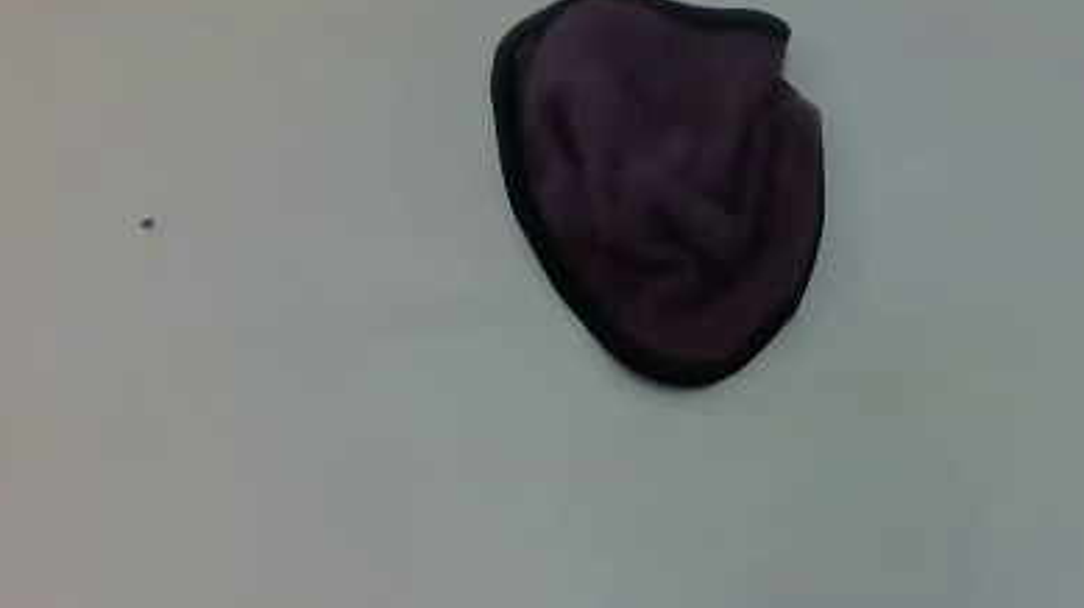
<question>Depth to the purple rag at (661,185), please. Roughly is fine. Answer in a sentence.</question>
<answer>The camera is separated from the purple rag at (661,185) by 58 centimeters.</answer>
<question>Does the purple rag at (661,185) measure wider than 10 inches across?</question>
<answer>nope</answer>
